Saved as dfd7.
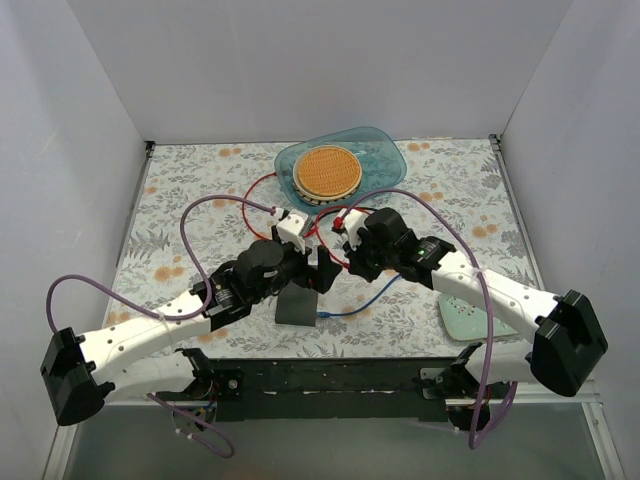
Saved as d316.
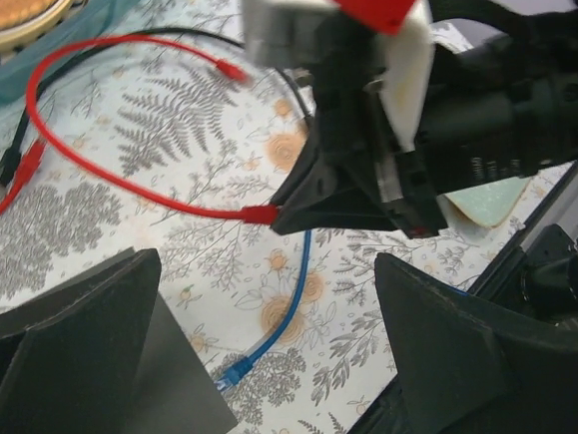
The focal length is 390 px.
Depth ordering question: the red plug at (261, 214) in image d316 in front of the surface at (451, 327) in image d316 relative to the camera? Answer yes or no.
no
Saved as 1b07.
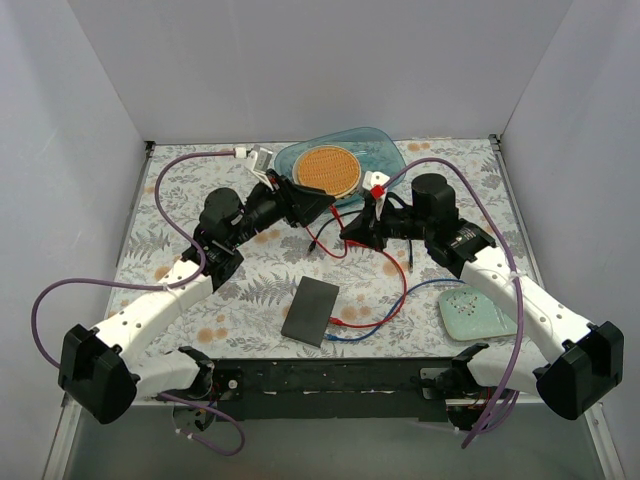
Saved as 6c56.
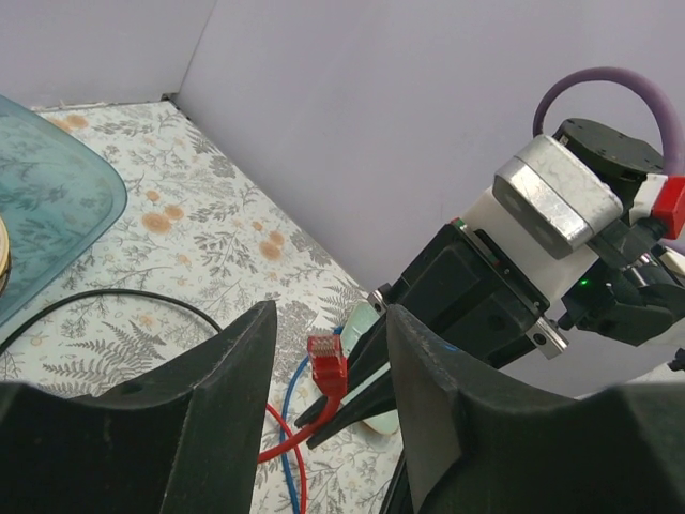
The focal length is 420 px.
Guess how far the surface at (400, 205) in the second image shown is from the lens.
143mm
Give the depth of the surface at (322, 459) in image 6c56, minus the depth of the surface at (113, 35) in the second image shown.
107mm
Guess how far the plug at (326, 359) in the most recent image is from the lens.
152mm
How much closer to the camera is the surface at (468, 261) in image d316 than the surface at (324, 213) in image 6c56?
362mm
